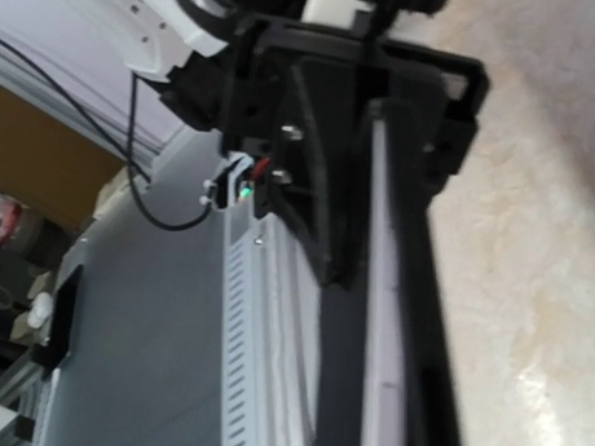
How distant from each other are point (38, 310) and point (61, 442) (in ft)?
0.989

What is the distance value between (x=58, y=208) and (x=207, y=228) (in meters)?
1.169

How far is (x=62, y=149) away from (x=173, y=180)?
1008mm

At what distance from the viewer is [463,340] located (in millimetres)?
357

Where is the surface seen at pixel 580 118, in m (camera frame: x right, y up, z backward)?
(0.166, 0.061, -0.367)

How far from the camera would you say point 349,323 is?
17.2 cm

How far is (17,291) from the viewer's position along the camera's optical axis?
11.239 ft

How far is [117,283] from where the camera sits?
2.587ft

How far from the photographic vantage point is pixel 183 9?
350 mm

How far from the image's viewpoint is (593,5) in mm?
400

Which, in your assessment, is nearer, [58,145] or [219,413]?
[219,413]

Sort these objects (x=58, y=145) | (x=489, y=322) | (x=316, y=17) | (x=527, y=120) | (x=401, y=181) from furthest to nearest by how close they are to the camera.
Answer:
1. (x=58, y=145)
2. (x=527, y=120)
3. (x=489, y=322)
4. (x=316, y=17)
5. (x=401, y=181)

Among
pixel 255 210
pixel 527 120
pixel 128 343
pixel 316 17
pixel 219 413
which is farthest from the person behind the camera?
pixel 128 343

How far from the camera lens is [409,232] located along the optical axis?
156 mm

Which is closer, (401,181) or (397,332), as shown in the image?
(397,332)

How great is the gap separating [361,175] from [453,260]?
216 millimetres

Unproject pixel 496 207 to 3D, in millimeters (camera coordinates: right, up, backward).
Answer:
(119, 9, -386)

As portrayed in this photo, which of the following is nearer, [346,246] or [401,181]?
[401,181]

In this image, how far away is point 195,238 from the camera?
2.223 ft

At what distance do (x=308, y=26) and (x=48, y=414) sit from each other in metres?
0.672

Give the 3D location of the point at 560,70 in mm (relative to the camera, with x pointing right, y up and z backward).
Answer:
(168, 97, -398)

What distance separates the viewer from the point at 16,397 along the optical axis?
88.5 centimetres

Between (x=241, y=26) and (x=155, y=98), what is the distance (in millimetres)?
649
